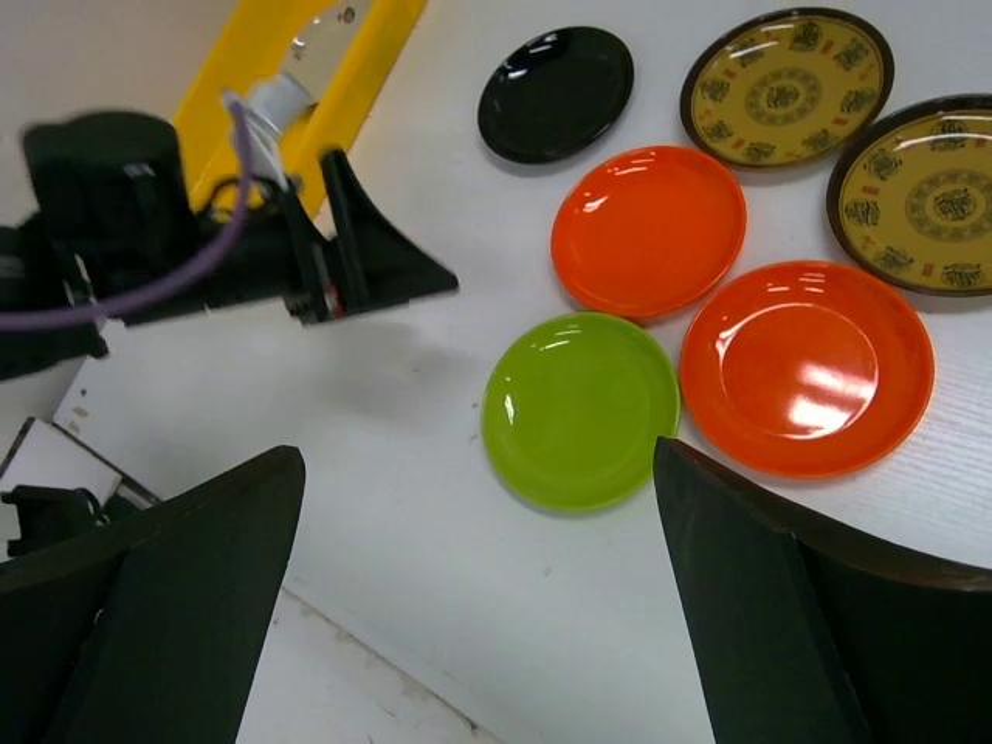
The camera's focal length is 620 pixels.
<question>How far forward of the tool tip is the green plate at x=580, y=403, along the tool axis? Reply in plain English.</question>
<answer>Along the tool axis, the green plate at x=580, y=403 sits beyond the tool tip by 198 mm.</answer>
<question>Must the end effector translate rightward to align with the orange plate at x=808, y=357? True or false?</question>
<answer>True</answer>
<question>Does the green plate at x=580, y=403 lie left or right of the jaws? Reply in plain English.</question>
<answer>To grasp the green plate at x=580, y=403, the jaws have to slide right.</answer>
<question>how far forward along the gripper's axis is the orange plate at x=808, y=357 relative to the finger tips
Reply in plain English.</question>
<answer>To be level with the orange plate at x=808, y=357, the gripper must still advance 188 mm.</answer>
